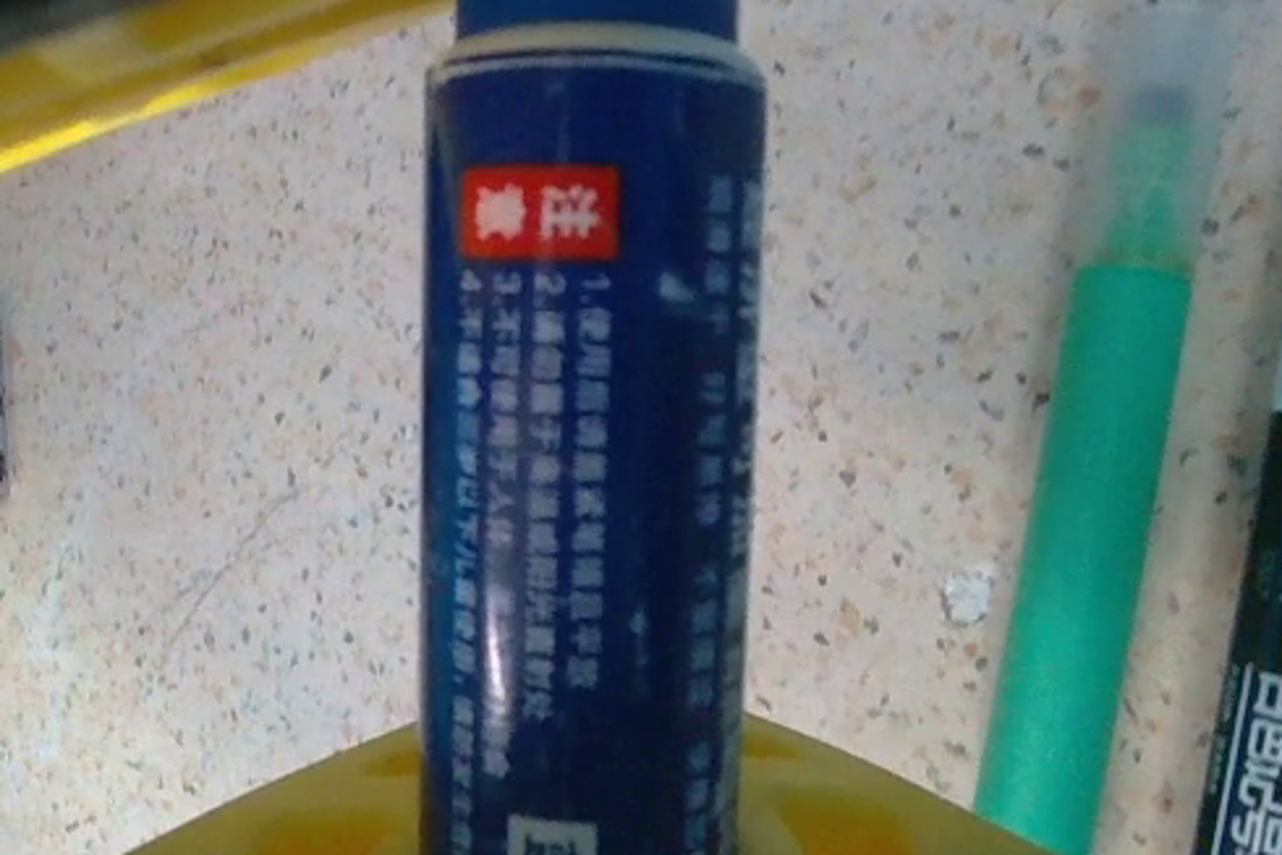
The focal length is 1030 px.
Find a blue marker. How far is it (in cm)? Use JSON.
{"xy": [595, 98], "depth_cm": 5.3}
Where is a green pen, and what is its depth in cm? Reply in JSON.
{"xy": [1128, 304], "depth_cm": 13.6}
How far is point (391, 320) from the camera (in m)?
0.23
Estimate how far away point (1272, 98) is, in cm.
13.9
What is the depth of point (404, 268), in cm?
23.2
